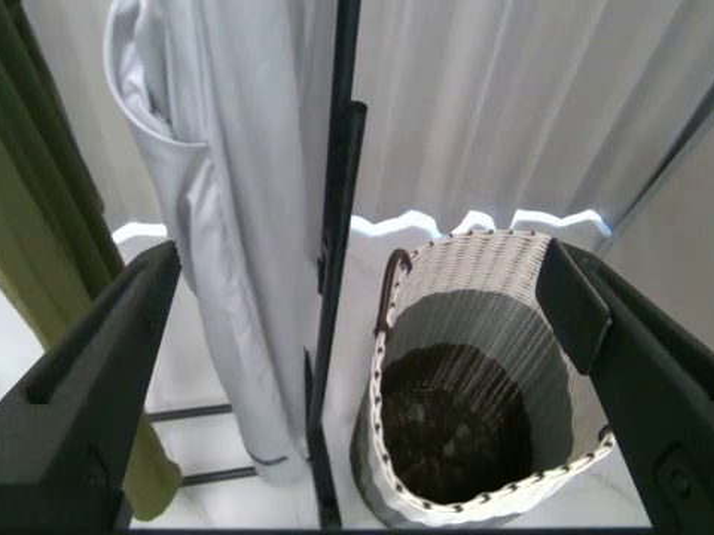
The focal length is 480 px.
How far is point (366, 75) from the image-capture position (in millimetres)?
1111

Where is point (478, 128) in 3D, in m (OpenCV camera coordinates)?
(0.309, -0.360, 1.261)

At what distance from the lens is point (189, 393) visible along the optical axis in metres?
1.043

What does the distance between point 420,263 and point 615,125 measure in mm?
897

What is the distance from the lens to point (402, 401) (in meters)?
1.028

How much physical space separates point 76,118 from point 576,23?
115.7 centimetres

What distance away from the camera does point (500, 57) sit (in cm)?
112.3

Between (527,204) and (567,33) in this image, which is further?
(527,204)

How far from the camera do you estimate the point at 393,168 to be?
1.334 metres

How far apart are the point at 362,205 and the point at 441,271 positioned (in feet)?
2.032

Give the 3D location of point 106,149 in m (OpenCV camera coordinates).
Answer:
(-0.626, -0.296, 1.146)

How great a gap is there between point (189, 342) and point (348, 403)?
40.8cm

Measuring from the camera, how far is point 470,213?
59.62 inches

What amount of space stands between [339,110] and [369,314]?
82.6cm

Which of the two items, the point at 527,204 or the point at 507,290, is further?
the point at 527,204

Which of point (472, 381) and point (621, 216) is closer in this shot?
point (472, 381)

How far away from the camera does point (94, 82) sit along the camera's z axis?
3.354 feet

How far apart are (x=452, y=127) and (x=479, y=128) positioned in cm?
6.8

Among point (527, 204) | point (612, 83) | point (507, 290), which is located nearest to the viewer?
point (507, 290)

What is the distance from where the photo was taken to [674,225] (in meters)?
1.252

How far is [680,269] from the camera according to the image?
1.235m

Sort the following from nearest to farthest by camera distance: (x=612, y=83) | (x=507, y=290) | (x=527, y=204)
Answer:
(x=507, y=290) → (x=612, y=83) → (x=527, y=204)

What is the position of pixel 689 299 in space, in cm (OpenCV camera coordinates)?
(80.3, 7.7, 120.8)
